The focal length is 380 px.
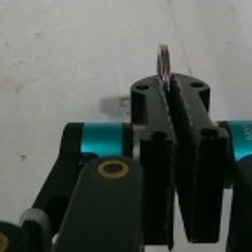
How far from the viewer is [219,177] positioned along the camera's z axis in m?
0.079

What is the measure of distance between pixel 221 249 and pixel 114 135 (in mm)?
91

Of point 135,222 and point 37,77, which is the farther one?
point 37,77

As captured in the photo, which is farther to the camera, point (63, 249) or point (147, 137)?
point (147, 137)

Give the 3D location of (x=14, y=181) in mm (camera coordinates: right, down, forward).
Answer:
(-46, 22, 159)

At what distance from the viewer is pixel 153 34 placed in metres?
0.181

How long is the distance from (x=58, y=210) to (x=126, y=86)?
105mm

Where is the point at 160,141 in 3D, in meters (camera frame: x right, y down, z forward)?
(0.007, 0.003, 0.078)

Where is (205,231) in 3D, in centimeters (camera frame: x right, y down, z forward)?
(1.7, 2.2, 8.3)

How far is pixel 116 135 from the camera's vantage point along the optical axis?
87 mm

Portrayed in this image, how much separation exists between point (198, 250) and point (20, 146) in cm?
8.4

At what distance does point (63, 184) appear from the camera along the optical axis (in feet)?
0.253

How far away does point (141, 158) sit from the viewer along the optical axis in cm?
7.9

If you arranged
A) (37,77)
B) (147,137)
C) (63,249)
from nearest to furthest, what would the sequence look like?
(63,249)
(147,137)
(37,77)

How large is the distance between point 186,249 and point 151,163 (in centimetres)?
8.7

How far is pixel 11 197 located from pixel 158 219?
0.092 meters

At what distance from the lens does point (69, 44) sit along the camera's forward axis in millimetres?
177

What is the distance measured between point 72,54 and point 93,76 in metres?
0.015

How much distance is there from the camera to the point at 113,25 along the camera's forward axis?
0.595ft

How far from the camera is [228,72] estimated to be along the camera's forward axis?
0.581 ft

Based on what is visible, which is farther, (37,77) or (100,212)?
(37,77)

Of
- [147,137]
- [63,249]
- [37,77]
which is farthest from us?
[37,77]

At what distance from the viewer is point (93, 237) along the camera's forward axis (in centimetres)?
5.4
